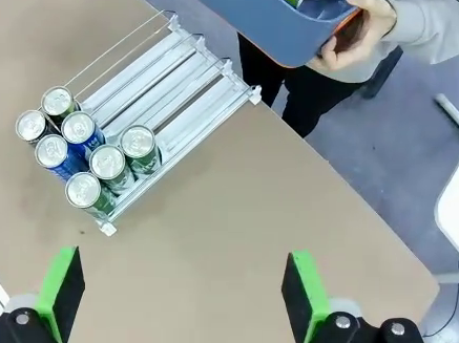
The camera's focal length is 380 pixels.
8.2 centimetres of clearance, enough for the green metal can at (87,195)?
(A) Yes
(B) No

(A)

